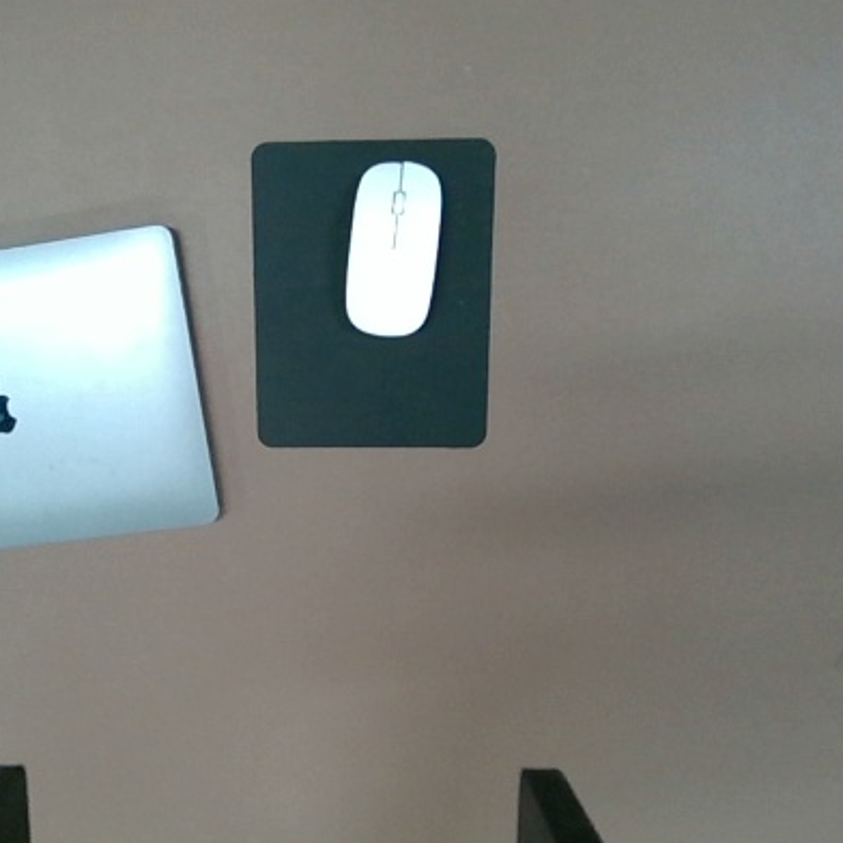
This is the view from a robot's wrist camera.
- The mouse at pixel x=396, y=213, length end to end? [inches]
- I'd say 4 inches.
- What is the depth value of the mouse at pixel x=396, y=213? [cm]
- 55 centimetres from the camera.
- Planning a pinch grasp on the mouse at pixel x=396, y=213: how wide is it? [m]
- Around 0.06 metres across.
